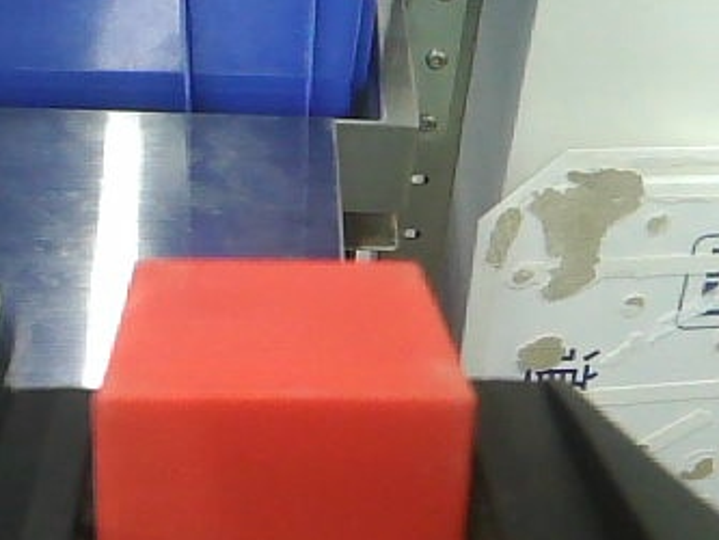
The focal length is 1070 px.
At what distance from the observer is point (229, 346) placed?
9.6 centimetres

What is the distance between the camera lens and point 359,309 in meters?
0.106

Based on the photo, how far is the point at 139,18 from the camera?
523mm

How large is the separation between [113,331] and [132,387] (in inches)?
13.63

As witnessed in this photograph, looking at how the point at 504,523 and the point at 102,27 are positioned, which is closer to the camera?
the point at 504,523

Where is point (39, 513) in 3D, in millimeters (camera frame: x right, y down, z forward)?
(-26, 20, 87)

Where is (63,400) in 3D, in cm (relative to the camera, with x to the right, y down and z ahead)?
(-2.8, 1.3, 10.3)

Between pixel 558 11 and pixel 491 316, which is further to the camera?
pixel 491 316

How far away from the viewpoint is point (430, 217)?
0.787m

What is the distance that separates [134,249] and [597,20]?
439 millimetres

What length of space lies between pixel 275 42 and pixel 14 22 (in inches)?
5.26

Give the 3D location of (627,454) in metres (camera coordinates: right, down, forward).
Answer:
(0.022, 0.015, 0.095)

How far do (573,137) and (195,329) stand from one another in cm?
76.0

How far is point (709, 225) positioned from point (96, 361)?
2.020ft

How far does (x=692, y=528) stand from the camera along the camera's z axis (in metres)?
0.084

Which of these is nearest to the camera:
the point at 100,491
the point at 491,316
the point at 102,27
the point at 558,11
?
the point at 100,491

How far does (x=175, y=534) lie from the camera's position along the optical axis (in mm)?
91

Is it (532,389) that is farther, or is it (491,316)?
(491,316)

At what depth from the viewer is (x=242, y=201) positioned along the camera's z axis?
1.629 feet

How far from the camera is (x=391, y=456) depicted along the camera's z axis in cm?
9.1

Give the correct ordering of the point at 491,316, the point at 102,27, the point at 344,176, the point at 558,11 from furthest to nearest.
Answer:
the point at 491,316 > the point at 558,11 > the point at 344,176 > the point at 102,27

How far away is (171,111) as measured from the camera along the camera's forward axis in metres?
0.566

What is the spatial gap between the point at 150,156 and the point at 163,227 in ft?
0.188
